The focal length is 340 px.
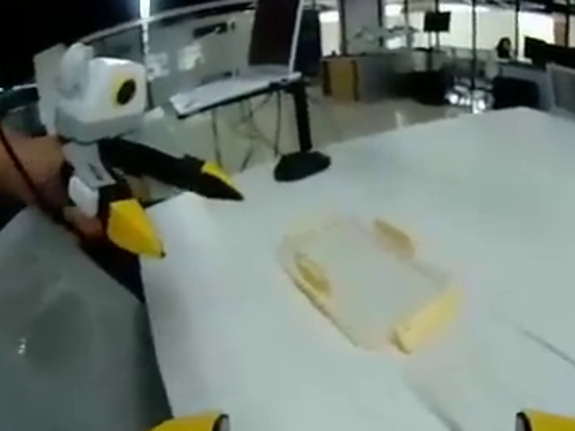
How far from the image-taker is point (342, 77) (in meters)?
4.920

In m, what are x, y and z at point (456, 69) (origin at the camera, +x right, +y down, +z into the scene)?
(2.386, -2.293, 4.377)

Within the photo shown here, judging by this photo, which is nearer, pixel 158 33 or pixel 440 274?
pixel 440 274

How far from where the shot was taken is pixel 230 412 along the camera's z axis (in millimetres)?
218

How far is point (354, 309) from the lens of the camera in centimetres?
28.6

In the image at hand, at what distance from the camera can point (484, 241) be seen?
13.13 inches

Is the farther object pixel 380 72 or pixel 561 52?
pixel 380 72

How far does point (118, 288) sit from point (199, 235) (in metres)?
0.149

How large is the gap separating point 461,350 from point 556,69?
2.297 meters

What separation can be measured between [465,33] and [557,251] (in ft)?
18.272

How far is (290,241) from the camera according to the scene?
40.4 cm

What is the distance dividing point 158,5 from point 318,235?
241.32 inches

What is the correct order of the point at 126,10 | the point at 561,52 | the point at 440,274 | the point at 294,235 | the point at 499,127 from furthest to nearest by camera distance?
the point at 126,10 → the point at 561,52 → the point at 499,127 → the point at 294,235 → the point at 440,274

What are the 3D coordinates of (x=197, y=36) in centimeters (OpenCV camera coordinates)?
(-166.1, -300.8, 514.4)

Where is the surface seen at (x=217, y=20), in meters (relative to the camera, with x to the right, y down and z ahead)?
(-1.357, -3.286, 5.092)

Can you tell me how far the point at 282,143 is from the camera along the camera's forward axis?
1.158 metres

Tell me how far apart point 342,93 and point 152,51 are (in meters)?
3.344

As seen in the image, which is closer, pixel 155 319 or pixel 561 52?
pixel 155 319

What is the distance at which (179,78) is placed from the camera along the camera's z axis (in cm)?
533.6

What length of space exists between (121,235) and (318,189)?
34.4 cm

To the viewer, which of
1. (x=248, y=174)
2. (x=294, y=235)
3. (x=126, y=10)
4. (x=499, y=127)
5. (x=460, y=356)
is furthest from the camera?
(x=126, y=10)

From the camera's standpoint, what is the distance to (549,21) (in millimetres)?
3258

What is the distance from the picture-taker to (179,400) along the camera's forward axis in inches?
9.17
